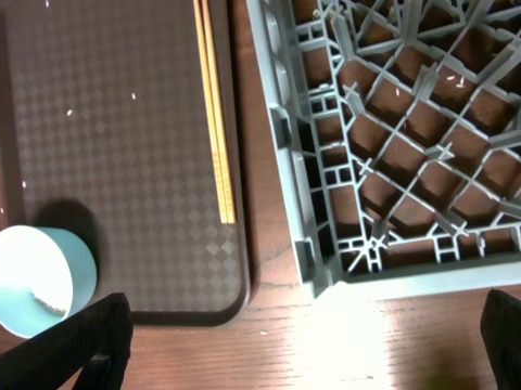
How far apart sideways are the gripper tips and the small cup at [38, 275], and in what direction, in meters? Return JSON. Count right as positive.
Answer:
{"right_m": -0.316}
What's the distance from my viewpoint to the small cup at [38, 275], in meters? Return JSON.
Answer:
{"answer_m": 0.405}
